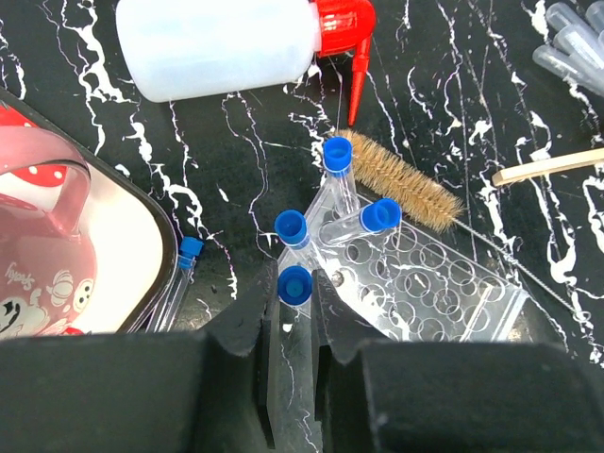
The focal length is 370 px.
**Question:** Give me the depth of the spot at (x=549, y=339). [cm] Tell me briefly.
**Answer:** Measured from the camera, the spot at (x=549, y=339) is 23.8 centimeters away.

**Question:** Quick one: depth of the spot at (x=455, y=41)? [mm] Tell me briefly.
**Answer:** The range from the camera to the spot at (x=455, y=41) is 265 millimeters.

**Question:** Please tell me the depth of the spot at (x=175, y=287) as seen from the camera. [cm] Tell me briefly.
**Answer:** In camera coordinates, the spot at (x=175, y=287) has a depth of 23.0 centimeters.

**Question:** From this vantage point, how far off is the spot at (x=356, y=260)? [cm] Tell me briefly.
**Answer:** The spot at (x=356, y=260) sits 23.8 centimeters from the camera.

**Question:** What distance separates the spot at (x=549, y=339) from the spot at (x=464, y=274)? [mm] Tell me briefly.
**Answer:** Going straight from the spot at (x=549, y=339) to the spot at (x=464, y=274) covers 70 millimeters.

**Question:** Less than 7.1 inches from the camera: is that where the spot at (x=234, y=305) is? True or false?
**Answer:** true

